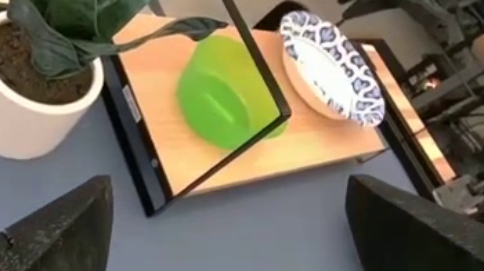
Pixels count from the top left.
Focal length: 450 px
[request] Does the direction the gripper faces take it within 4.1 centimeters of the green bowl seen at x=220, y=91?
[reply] nope
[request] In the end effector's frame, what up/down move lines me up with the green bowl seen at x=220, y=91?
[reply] down by 5.7 centimeters
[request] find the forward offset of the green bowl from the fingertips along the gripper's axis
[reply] 28.3 centimeters
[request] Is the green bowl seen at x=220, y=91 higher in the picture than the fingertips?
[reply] yep
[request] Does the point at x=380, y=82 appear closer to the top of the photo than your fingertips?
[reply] yep
